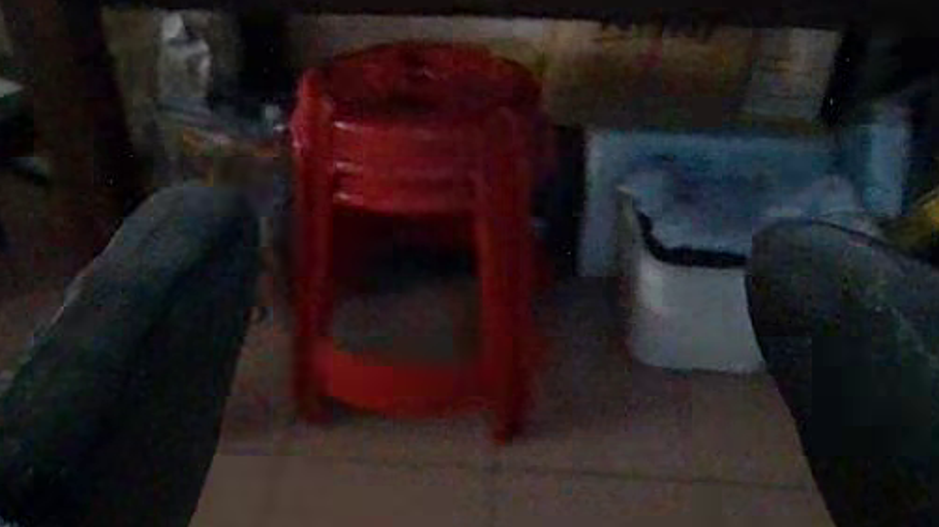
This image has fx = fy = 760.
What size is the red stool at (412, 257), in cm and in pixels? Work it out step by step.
True span ≈ 47.7 cm
Edges: (401, 414), (427, 45)
Span in pixels = √((427 - 401)² + (414 - 45)²) = 370 px
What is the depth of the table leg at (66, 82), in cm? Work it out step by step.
True span ≈ 7.7 cm
Edges: (30, 93), (111, 69)
Span in pixels = √((111 - 30)² + (93 - 69)²) = 84 px
Depth = focal length · true span / span in pixels = 760 · 7.7 / 84 = 69.7 cm
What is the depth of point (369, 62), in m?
0.958
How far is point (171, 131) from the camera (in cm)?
109.9
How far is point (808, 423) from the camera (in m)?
0.086
